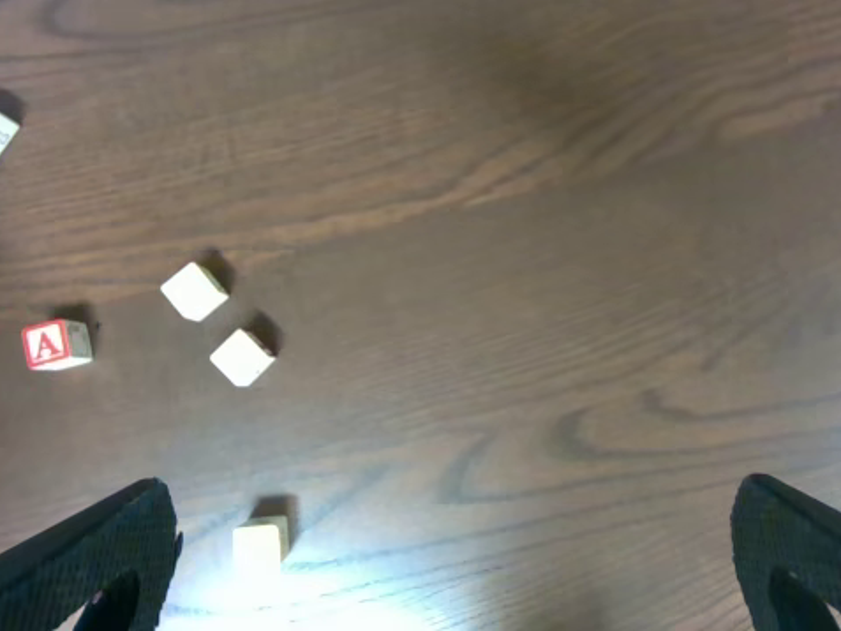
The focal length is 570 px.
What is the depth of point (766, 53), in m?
0.49
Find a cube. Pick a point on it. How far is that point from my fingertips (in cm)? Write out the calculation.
Where the fingertips would meet: at (443, 521), depth ~ 9.5 cm
Cube: at (55, 341), depth ~ 41.0 cm
Forward = object depth - fingertip depth = 41.0 - 9.5 = 31.5 cm
Right of the fingertips ~ -28.1 cm
Down from the fingertips ~ -1.3 cm
Distance = sqrt(forward**2 + right**2 + down**2) = sqrt(31.5**2 + (-28.1)**2 + (-1.3)**2) = 42.2 cm
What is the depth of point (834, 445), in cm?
45.1
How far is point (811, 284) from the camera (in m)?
0.47
